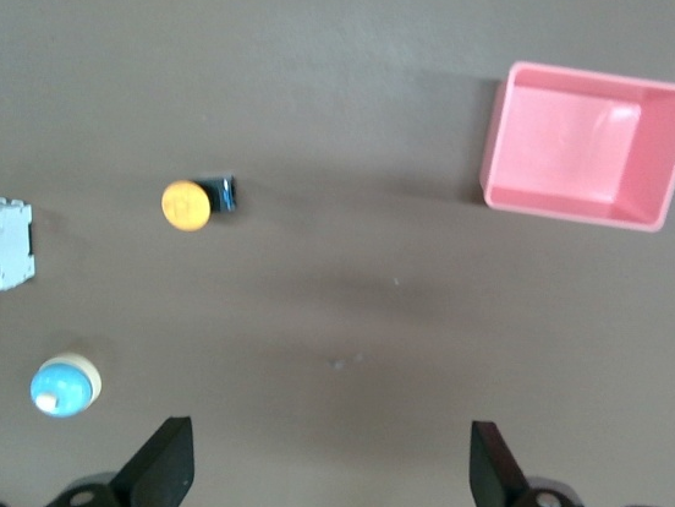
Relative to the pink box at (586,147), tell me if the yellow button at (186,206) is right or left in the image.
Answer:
Left
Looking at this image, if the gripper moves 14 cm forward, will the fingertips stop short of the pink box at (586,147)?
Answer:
Yes
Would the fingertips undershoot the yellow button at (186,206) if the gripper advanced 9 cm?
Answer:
Yes
